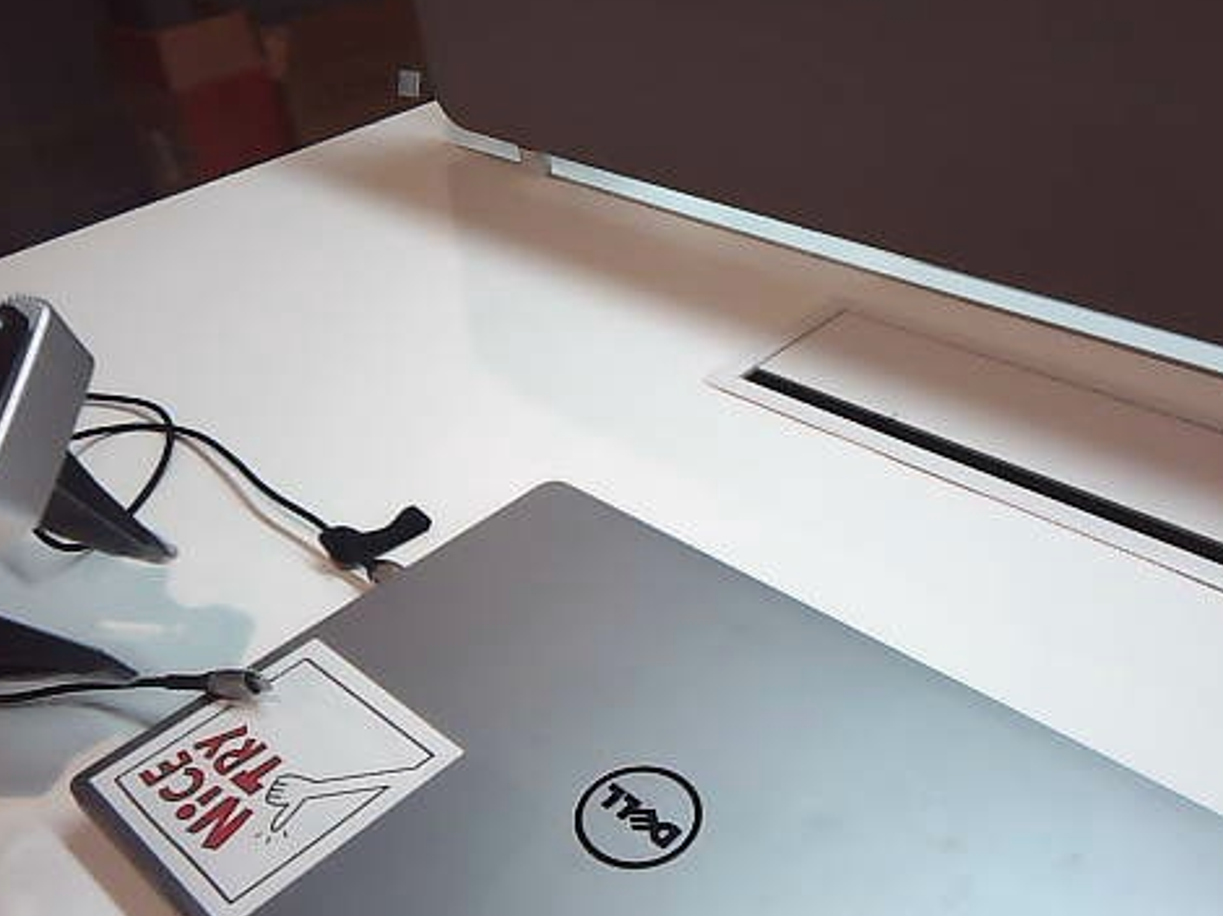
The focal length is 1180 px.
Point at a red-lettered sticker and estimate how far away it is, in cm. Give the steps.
Location: (261, 784)
Edges: (159, 857), (381, 689)
Size in the image = √((381 − 159)² + (857 − 689)²) = 278 px
True size ≈ 8.9 cm
Distance from the camera = focal length × true size / size in the image = 1180 × 8.9 / 278 = 37.8 cm
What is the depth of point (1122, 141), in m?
0.545
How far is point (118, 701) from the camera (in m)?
0.457
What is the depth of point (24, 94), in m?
2.571
